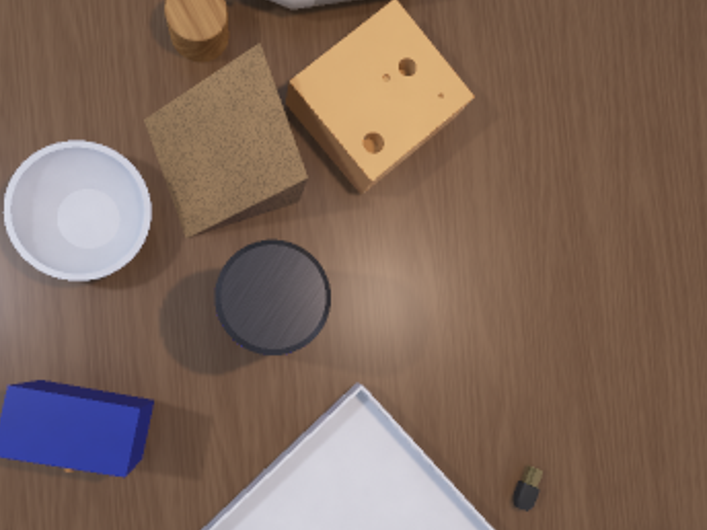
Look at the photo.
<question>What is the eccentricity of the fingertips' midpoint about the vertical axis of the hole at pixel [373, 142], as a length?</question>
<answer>23 centimetres.</answer>
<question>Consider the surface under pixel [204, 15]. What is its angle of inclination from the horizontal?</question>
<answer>0°.</answer>
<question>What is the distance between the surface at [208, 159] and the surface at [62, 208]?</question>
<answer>12 centimetres.</answer>
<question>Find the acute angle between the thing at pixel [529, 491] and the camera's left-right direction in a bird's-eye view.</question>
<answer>68°.</answer>
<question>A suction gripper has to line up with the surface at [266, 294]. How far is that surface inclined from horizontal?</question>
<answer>0°.</answer>
